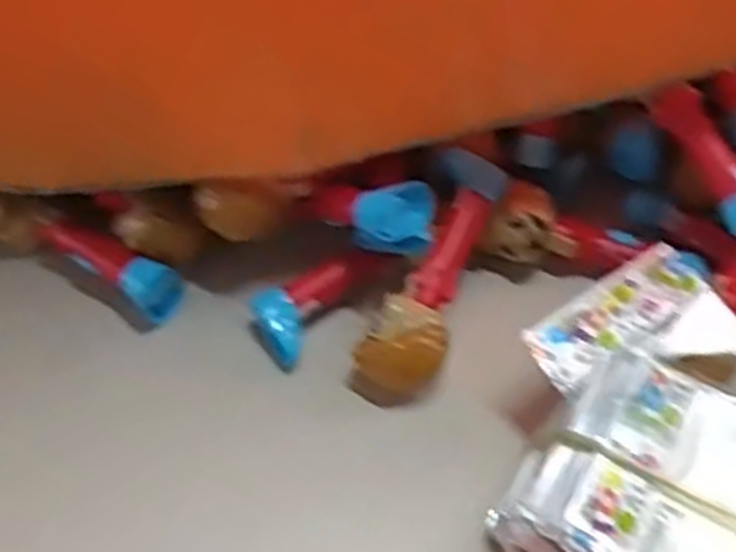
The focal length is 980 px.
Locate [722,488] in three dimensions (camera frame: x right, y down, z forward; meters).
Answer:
(0.158, 0.095, 0.432)

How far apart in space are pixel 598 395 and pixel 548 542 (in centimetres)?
7.4

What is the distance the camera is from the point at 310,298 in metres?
0.501

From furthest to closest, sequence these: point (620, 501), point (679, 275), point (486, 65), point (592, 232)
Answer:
point (486, 65) → point (592, 232) → point (679, 275) → point (620, 501)

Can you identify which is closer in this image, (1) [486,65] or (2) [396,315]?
(2) [396,315]

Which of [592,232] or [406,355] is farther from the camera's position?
[592,232]

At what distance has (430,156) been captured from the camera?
506 millimetres

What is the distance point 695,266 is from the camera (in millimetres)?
480

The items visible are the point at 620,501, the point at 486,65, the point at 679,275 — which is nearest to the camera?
the point at 620,501

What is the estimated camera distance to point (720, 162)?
1.571ft

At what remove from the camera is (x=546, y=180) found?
20.69 inches

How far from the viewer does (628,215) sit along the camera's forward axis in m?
0.534

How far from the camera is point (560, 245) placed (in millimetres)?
516

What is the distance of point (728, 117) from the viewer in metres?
0.500

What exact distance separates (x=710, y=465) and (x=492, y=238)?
158 mm

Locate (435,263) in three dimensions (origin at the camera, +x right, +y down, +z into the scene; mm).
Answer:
(34, -6, 491)

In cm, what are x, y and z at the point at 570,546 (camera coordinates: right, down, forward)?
(8.4, 11.2, 40.4)

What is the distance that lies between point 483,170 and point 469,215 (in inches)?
0.97

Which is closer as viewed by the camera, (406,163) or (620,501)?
(620,501)

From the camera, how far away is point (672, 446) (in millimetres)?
440

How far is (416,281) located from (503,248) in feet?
0.188

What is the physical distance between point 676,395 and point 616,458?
0.148ft

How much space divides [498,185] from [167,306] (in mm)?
182
